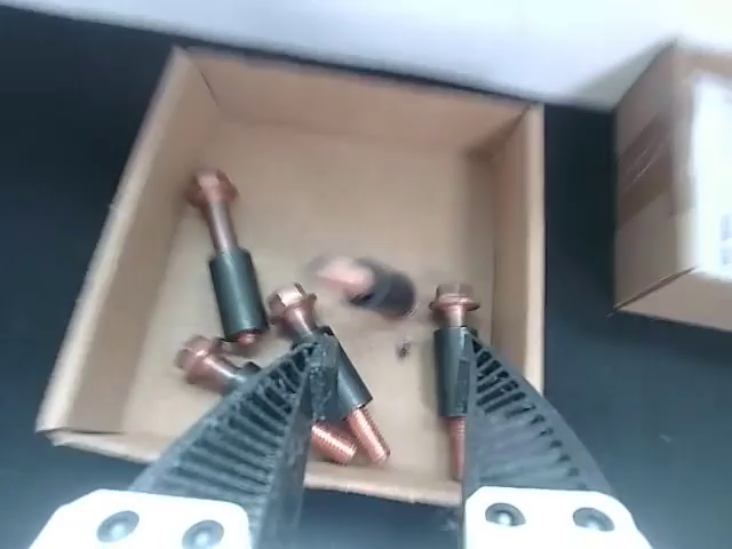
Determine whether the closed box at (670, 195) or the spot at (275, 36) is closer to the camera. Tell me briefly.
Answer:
The closed box at (670, 195) is in front.
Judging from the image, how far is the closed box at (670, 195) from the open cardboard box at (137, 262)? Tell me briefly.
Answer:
approx 21.1 cm
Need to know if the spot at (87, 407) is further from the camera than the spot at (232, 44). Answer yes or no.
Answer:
no
